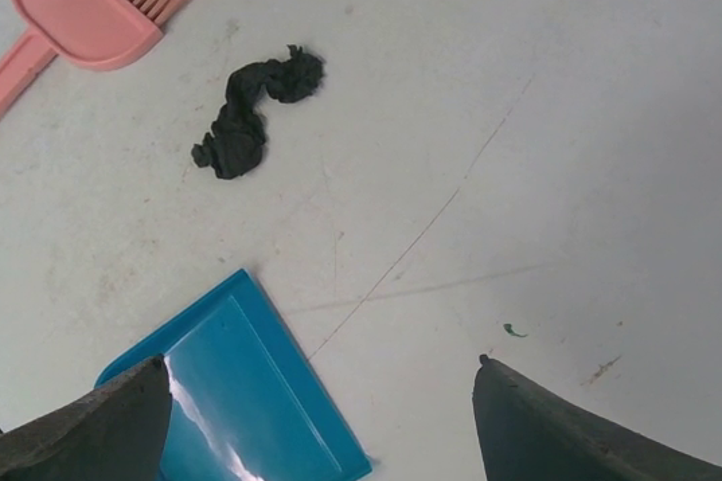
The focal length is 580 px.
Test item: indicate whether the moulded plastic dustpan at (264, 453) is located left or right of the gripper.

left

The black scrap at (231, 148) is on the left or the right of the end effector?

left

Give the distance from the end effector fingertips to the brush handle. Answer in centimetres. Number only.

33.8

tcp to the moulded plastic dustpan at (264, 453) along the approach axis, how far
Answer in centimetres. Number only.

5.1

Is the black scrap at (231, 148) still farther away than 10 centimetres along the line the tool tip is pointing? (Y/N)

Y

